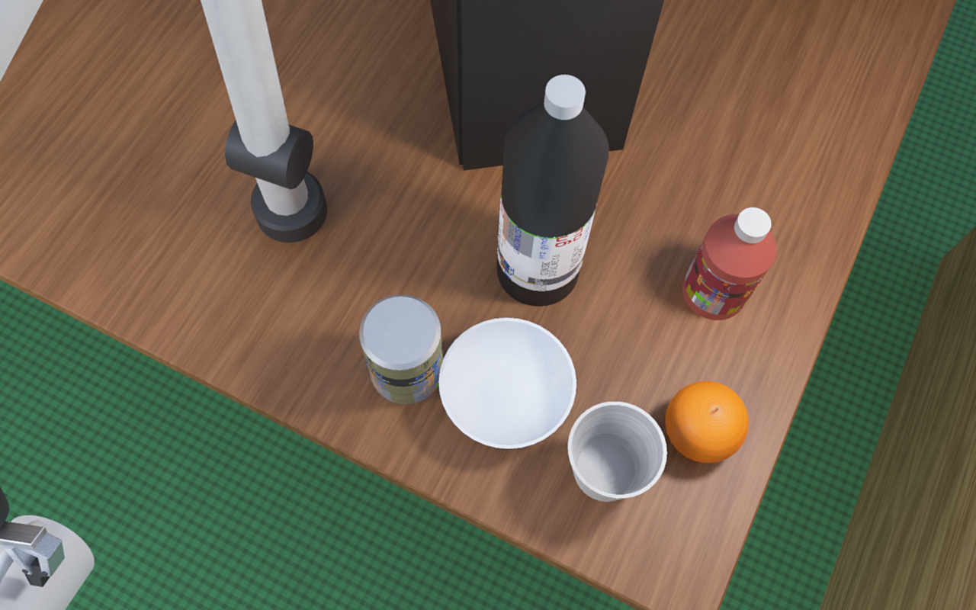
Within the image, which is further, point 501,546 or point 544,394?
point 501,546

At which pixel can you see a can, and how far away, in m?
[402, 348], 0.837 m

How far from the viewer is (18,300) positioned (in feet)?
5.401

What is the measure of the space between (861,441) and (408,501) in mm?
766

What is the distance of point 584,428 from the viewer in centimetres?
87.0

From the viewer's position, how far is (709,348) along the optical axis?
3.152ft

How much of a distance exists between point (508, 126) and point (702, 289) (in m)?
0.261

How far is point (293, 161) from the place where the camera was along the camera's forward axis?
0.881m

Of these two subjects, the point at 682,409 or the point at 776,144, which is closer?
the point at 682,409

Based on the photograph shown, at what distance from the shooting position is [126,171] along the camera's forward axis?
1.031 meters

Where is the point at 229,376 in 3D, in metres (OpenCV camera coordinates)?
(-0.261, 0.072, 0.939)

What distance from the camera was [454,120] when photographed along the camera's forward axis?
1.017 meters

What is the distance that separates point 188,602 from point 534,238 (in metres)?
0.951

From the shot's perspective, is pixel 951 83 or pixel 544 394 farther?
pixel 951 83

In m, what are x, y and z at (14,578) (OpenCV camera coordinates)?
(-0.344, 0.199, 0.677)

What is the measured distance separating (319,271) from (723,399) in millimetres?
433

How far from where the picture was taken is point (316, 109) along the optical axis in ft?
3.506

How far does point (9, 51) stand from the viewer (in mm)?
532
